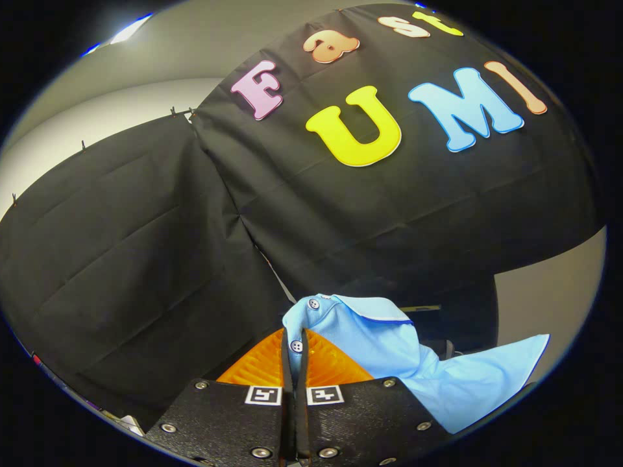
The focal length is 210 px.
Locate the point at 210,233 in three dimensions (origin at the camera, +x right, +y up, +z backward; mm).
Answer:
(-415, 2, -809)

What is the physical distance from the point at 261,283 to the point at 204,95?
1.854 metres

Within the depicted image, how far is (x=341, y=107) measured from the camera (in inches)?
26.09

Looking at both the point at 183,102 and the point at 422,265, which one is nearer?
the point at 422,265

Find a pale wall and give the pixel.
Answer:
(92, 123)

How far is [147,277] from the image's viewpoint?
572 millimetres

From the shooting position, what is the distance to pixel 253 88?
28.92 inches

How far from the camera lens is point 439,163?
605 mm

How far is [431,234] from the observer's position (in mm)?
711

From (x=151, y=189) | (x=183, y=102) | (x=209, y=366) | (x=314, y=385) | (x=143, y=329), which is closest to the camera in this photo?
(x=314, y=385)

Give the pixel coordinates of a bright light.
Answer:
(128,29)

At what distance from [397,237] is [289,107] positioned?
74.4 cm

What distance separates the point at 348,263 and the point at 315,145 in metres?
0.564

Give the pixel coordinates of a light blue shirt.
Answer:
(390, 350)

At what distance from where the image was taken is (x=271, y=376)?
0.254 ft

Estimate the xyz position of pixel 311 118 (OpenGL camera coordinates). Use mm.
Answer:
(5, 521, -723)

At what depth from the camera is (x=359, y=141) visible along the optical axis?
2.299 ft

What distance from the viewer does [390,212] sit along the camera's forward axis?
748 millimetres

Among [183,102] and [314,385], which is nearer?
[314,385]

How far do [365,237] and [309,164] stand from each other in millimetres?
391
